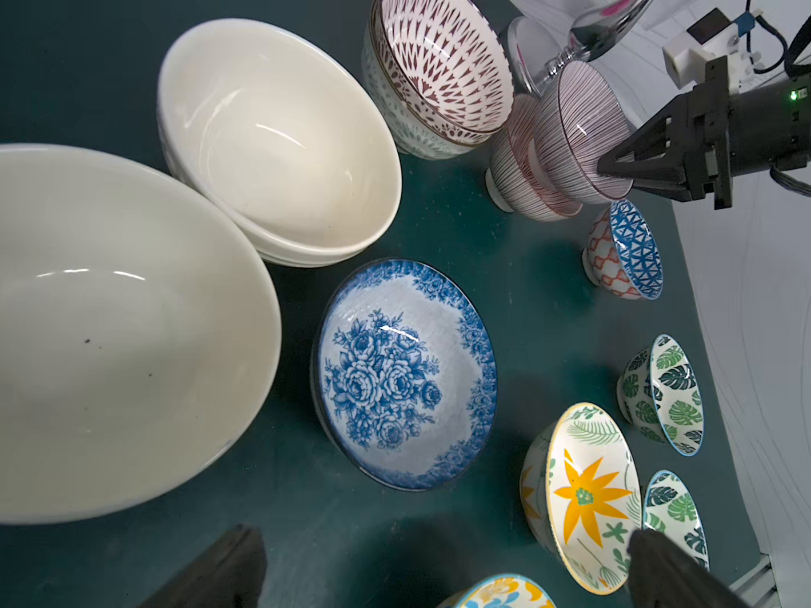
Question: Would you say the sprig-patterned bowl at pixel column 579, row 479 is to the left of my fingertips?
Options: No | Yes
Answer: No

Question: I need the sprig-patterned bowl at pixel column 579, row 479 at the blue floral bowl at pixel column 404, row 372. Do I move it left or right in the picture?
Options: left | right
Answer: left

